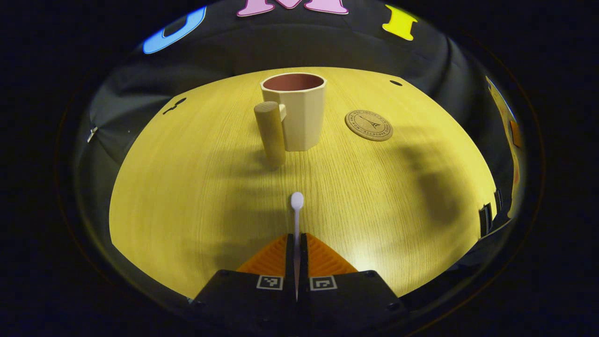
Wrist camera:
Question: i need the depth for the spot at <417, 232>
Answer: 5.0 inches

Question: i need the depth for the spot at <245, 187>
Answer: 7.0 inches

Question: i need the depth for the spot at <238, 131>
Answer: 9.3 inches

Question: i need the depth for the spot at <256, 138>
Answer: 8.8 inches

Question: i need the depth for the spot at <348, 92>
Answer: 12.0 inches

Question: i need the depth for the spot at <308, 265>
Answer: 3.4 inches

